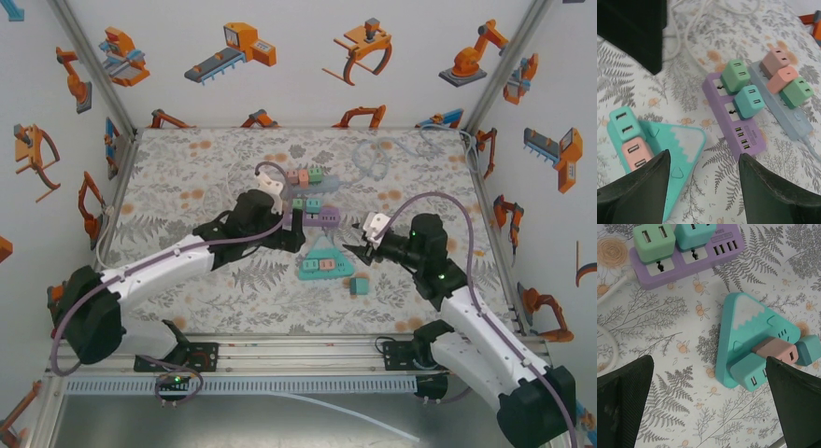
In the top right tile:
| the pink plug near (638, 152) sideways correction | Left by 7.4 cm |
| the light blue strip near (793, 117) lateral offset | Right by 16.2 cm |
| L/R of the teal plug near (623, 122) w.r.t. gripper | Left |
